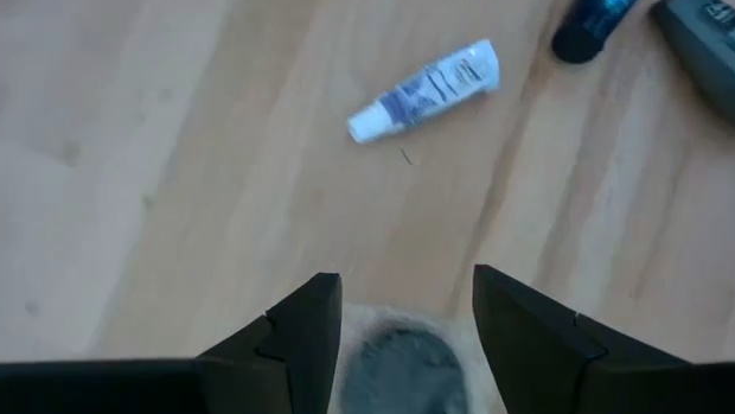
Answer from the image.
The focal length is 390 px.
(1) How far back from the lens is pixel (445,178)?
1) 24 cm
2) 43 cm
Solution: 1) 24 cm
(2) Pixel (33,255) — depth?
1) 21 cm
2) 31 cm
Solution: 1) 21 cm
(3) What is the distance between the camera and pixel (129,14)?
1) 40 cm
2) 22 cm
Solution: 2) 22 cm
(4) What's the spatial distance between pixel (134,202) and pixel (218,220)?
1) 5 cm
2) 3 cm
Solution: 1) 5 cm
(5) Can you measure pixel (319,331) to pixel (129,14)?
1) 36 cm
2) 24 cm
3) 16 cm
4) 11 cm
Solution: 2) 24 cm
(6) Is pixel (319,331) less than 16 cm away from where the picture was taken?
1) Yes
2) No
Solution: 1) Yes
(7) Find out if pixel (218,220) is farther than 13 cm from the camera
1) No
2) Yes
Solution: 2) Yes
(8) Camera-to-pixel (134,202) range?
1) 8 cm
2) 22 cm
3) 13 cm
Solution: 2) 22 cm
